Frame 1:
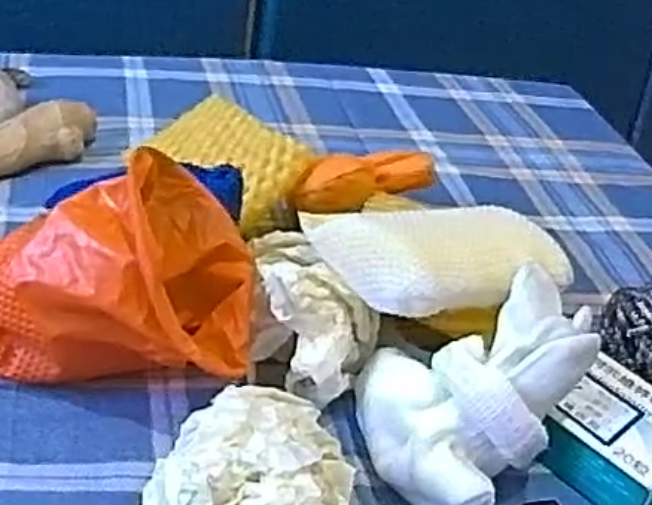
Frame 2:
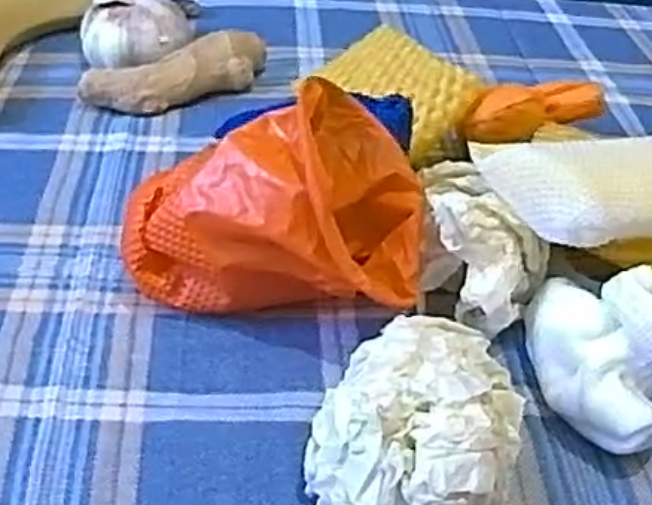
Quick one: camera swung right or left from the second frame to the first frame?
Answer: right
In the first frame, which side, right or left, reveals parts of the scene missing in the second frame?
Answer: right
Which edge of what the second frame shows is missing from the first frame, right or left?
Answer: left
